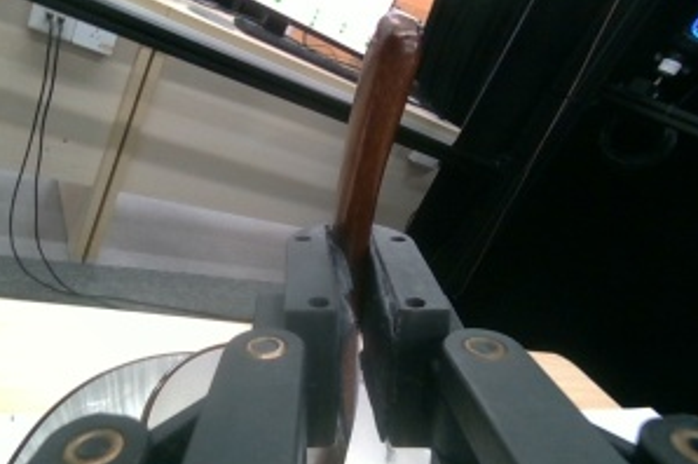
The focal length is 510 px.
Input: how long the handle in real life
Report lengths in inches. Tell me briefly.
Output: 1.6 inches end to end.
